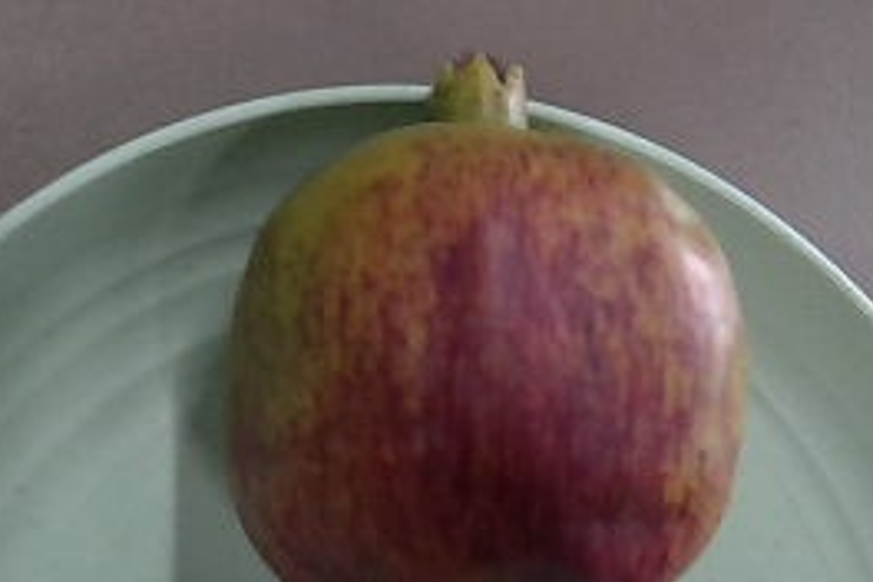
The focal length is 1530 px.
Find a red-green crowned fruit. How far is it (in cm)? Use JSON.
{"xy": [491, 335], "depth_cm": 19.4}
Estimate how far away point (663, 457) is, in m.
0.199
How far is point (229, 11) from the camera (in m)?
0.276
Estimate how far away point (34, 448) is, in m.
0.234
